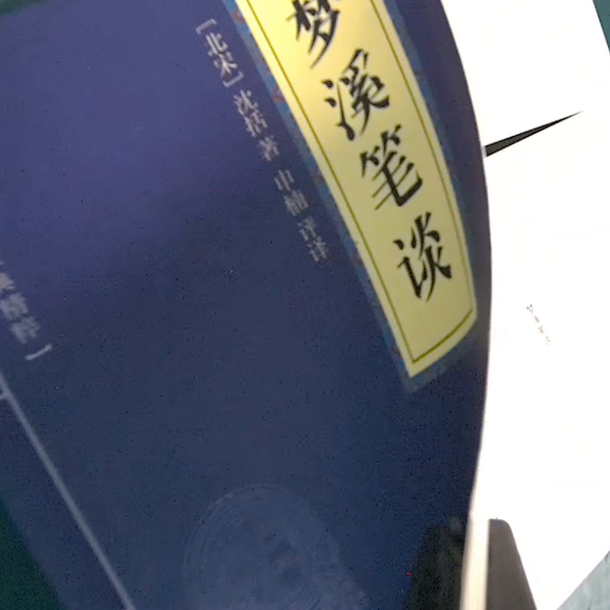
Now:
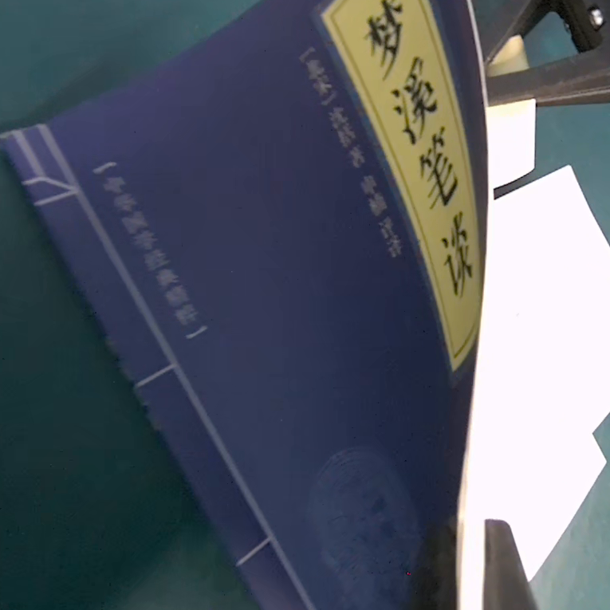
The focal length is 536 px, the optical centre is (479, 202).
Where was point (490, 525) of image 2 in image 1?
on the gripper
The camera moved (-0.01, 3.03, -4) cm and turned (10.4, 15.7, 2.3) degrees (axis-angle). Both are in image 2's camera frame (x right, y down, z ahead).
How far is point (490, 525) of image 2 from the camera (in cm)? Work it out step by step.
Same point in image 1: it moves with the camera, so can't triangulate
Depth by eye ≈ 8.8 cm
